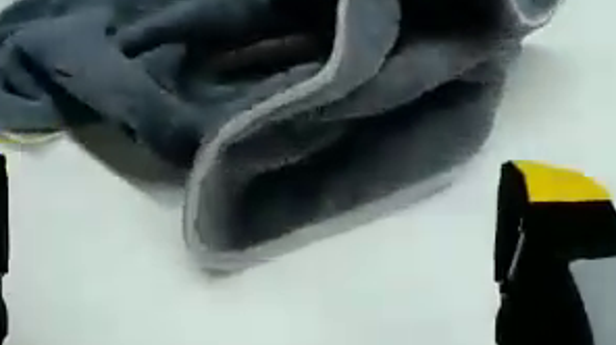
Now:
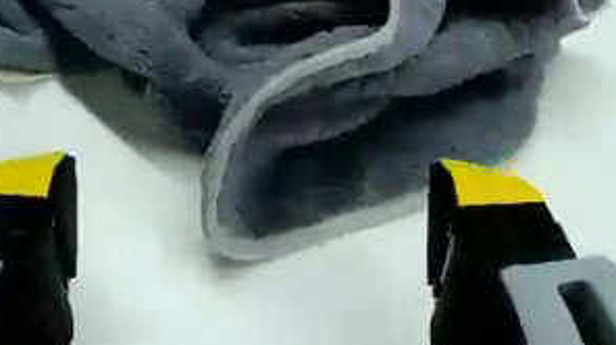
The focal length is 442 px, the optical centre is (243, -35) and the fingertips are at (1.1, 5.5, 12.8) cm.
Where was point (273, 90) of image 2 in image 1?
[229, 132]
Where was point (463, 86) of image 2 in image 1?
[419, 100]
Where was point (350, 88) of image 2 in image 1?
[309, 117]
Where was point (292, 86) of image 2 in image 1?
[247, 127]
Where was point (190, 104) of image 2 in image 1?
[175, 146]
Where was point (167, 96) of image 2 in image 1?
[154, 143]
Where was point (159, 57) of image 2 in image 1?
[144, 112]
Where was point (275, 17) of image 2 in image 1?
[249, 56]
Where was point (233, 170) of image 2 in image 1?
[210, 198]
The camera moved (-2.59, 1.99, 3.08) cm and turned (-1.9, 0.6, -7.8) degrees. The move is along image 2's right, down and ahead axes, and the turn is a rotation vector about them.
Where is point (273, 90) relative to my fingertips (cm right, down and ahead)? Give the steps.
Same point in image 1: (229, 132)
Lens distortion: small
Corrected for the turn = (229, 132) rotated by (1.9, -0.6, 7.8) degrees = (203, 112)
Disparity in x = 203 − 273 = -70 px
Pixels from centre = 203 − 243 = -40 px
Depth = (focal length × move right − pixels from centre × move ahead) / disparity = (442 × (-2.59) − (-40) × 3.08) / (-70) = (-1144.78 − (-123.2)) / (-70) = -1021.58 / (-70) = 14.6 cm
Right of the camera ≈ 1.0 cm
Down from the camera ≈ 4.3 cm
From the fingertips = (right, down, depth) − fingertips = (1.0, 4.3, 14.6) − (1.1, 5.5, 12.8) = (-0.1, -1.2, 1.8) cm
Between the fingers? no
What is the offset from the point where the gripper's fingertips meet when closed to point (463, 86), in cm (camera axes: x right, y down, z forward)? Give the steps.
Same point in image 1: (419, 100)
Lens distortion: too large to triangulate
Depth ≈ 21.3 cm
Right of the camera ≈ 11.9 cm
Down from the camera ≈ 6.6 cm
From the fingertips = (right, down, depth) − fingertips = (11.9, 6.6, 21.3) − (1.1, 5.5, 12.8) = (10.8, 1.1, 8.5) cm
Between the fingers? no
